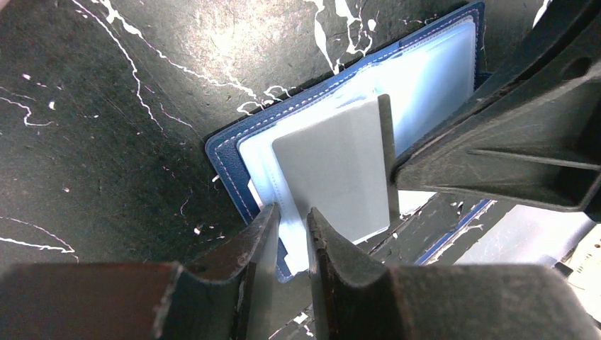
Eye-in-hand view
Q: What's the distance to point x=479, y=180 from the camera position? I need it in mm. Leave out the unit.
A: 147
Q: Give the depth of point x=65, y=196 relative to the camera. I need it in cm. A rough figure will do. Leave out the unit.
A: 10
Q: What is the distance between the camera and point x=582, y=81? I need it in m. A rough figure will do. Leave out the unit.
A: 0.11
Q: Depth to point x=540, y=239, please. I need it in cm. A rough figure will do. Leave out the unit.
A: 45
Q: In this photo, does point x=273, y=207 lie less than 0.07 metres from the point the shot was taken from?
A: no
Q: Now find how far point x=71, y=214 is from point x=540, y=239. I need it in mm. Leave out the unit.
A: 574
